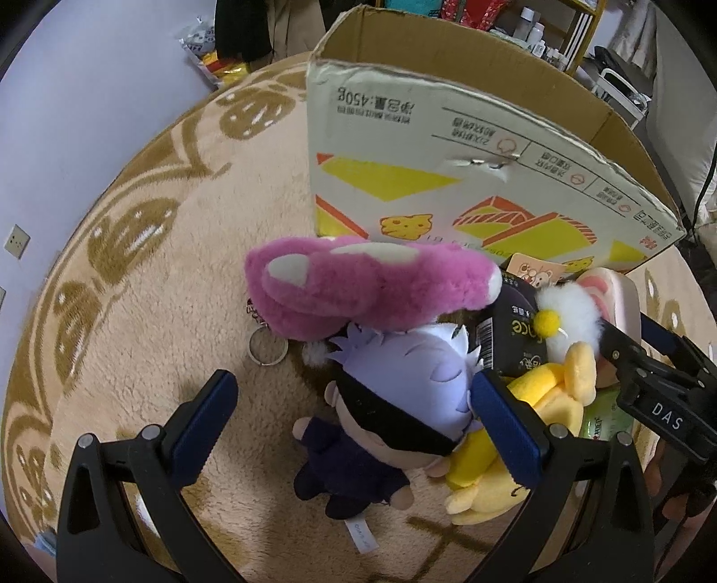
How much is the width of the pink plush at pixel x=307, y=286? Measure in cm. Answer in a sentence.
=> Width-wise, the pink plush at pixel x=307, y=286 comes in at 3.7 centimeters.
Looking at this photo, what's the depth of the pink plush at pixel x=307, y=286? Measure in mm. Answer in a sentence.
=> The distance between the lens and the pink plush at pixel x=307, y=286 is 99 millimeters.
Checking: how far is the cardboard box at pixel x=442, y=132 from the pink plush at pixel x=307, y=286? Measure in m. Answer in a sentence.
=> A string stretched from the cardboard box at pixel x=442, y=132 to the pink plush at pixel x=307, y=286 would measure 0.074 meters.
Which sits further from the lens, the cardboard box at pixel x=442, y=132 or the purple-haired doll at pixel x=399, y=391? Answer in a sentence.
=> Looking at the purple-haired doll at pixel x=399, y=391 and the cardboard box at pixel x=442, y=132, the one further back is the purple-haired doll.
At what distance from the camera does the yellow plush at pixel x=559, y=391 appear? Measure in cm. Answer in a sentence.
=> The estimated depth of the yellow plush at pixel x=559, y=391 from the camera is 8.5 centimeters.
